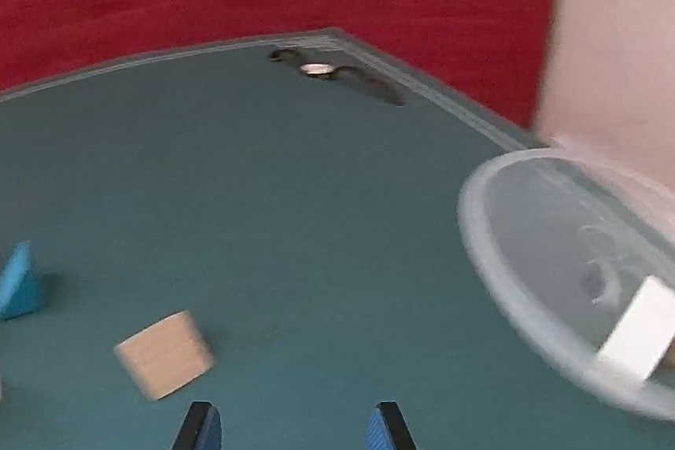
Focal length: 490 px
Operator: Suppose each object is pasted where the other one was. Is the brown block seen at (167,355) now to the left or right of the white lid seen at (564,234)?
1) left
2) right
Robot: 2)
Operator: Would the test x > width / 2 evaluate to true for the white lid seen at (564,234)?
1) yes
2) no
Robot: 1)
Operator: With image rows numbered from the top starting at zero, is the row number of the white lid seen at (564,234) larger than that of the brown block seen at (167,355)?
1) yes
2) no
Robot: 2)
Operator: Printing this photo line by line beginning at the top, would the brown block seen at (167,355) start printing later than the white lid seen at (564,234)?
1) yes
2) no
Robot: 1)
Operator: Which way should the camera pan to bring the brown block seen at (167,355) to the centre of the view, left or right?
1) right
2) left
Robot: 2)
